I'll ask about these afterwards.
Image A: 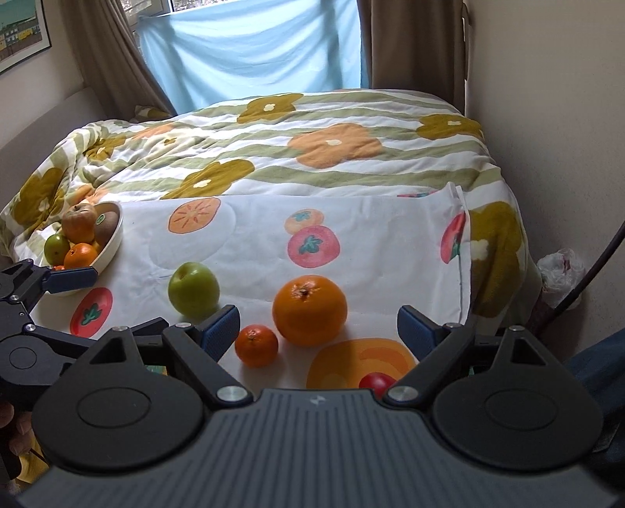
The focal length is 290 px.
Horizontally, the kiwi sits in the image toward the left.
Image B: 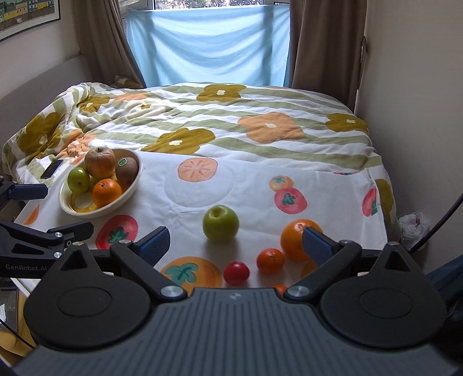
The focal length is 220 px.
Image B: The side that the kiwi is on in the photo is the left.
